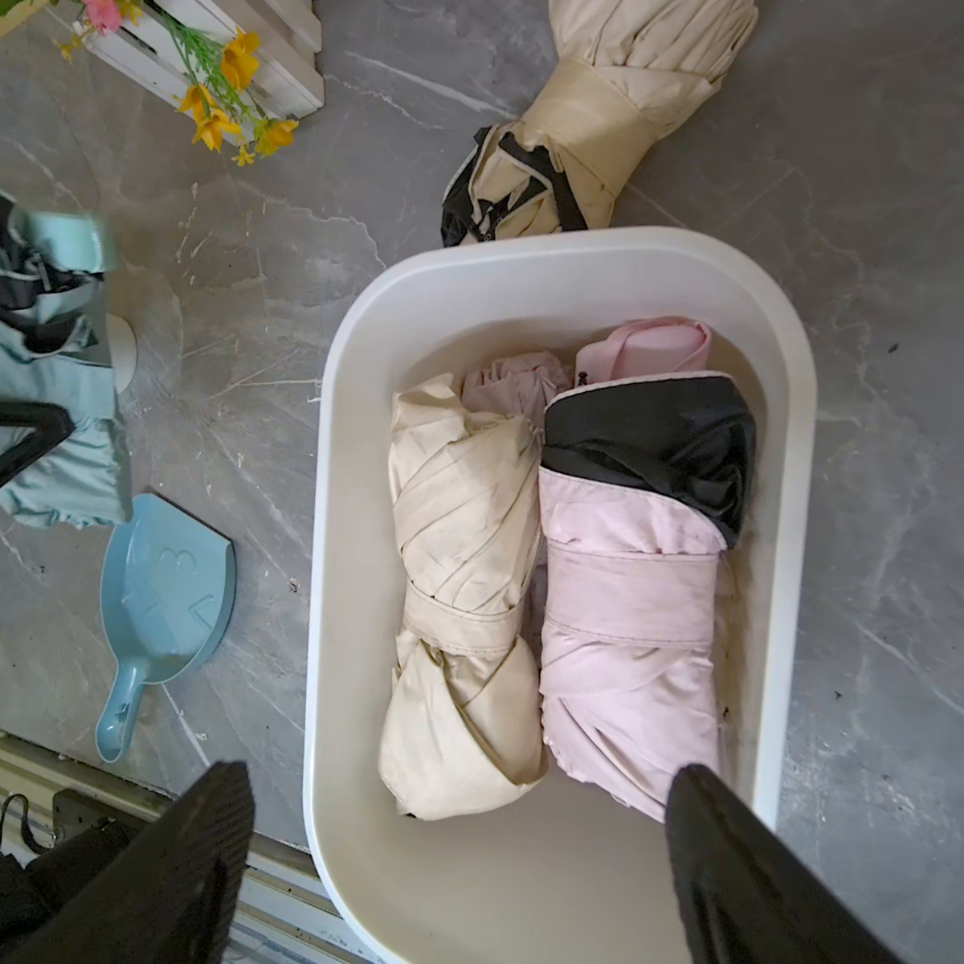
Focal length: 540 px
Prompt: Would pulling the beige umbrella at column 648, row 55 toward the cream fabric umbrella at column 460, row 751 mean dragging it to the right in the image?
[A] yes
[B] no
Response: [B]

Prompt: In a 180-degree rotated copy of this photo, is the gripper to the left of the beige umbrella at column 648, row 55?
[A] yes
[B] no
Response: [B]

